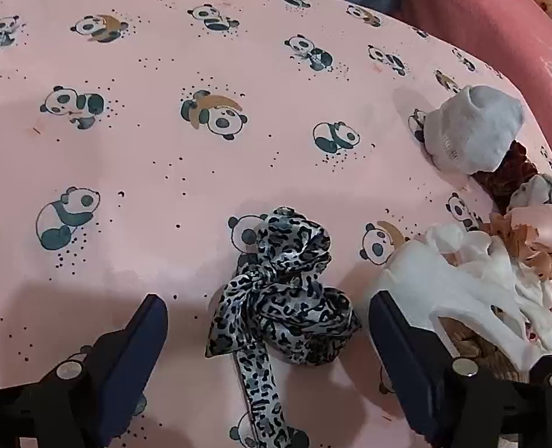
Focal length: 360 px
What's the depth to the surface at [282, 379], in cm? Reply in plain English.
The estimated depth of the surface at [282, 379] from the camera is 13.6 cm.

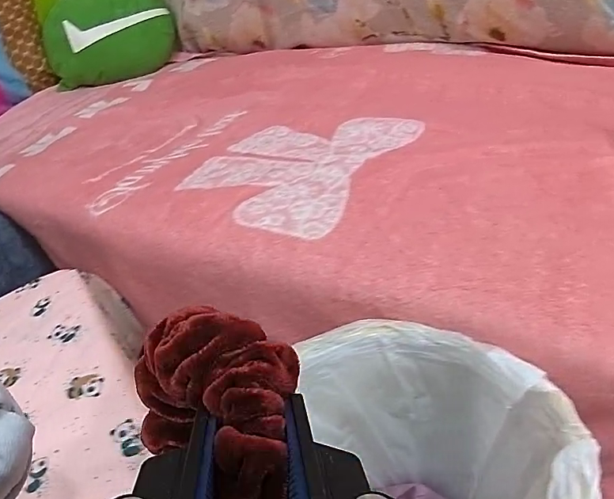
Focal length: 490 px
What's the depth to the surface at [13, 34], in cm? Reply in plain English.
The estimated depth of the surface at [13, 34] from the camera is 99.3 cm.

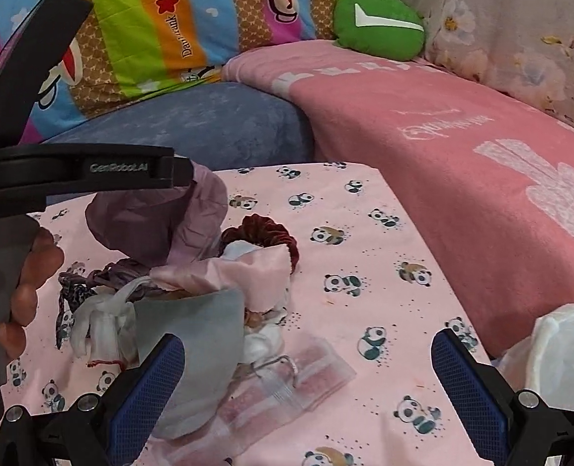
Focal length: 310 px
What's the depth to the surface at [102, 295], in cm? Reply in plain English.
The estimated depth of the surface at [102, 295] from the camera is 22.2 cm.

